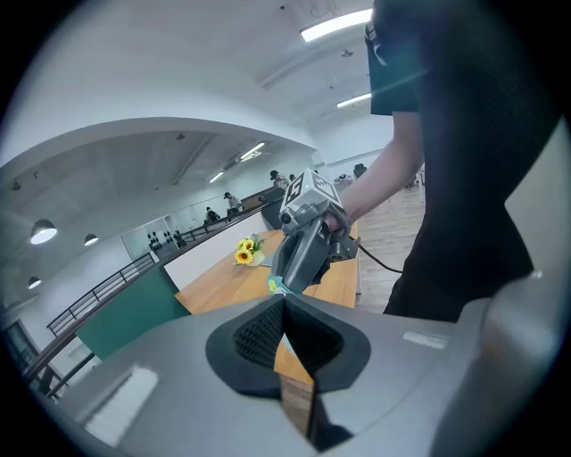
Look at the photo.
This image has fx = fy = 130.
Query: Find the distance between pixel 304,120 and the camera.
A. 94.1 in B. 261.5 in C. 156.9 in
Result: C. 156.9 in
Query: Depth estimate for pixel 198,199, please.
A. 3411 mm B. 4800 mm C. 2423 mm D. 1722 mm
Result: B. 4800 mm
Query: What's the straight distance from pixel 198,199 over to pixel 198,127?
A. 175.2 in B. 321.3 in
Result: A. 175.2 in
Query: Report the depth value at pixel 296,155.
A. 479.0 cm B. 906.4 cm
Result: A. 479.0 cm
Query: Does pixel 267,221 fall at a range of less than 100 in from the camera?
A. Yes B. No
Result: A. Yes
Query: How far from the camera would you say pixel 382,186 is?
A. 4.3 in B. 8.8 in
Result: B. 8.8 in
